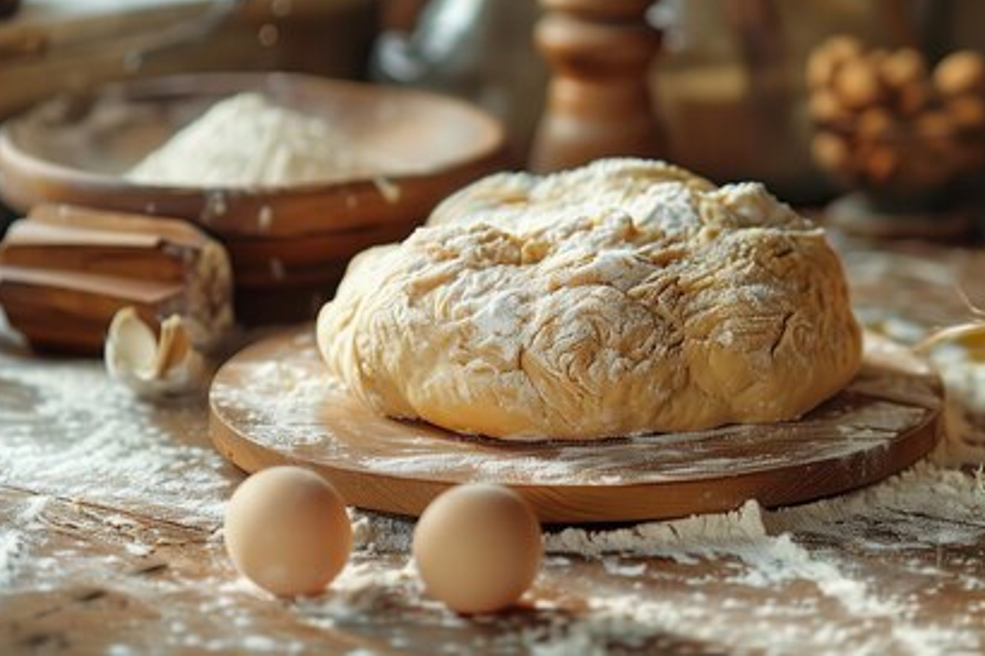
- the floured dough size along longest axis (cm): 21
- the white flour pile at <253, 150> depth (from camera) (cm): 142
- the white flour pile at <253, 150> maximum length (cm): 11
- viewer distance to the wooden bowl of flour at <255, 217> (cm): 138
